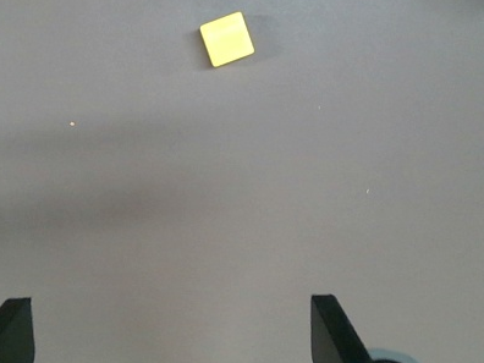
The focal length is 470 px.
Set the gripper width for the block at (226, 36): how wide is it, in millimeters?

That'd be about 51 mm.

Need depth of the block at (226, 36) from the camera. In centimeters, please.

Somewhere near 53.9 cm.

